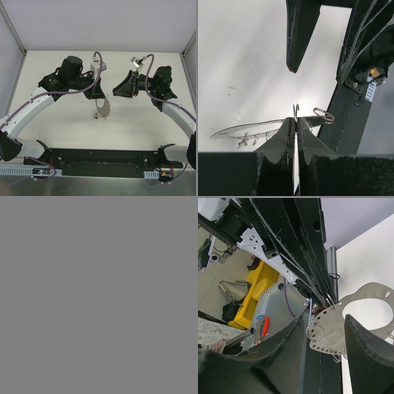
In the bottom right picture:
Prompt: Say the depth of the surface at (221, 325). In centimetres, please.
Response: approx. 252 cm

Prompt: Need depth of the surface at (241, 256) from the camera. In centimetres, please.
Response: approx. 327 cm

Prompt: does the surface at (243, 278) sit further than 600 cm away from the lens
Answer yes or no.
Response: no

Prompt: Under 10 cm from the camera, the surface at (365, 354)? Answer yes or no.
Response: yes

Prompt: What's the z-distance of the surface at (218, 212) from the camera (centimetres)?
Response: approx. 45 cm

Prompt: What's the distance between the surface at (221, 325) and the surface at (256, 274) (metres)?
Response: approx. 0.91 m

